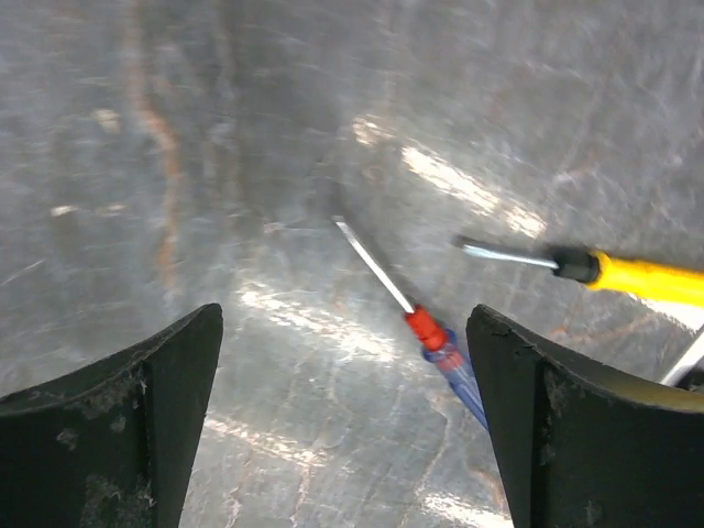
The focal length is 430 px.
The distance between the lens and the yellow screwdriver seen at (x=644, y=277) is 0.209 m.
In this image, the depth of point (x=374, y=85) is roughly 0.187 m.
The distance between the lens and the blue screwdriver seen at (x=438, y=343) is 0.214 m.
The camera's distance to point (x=505, y=169) comes out to 0.203 m.
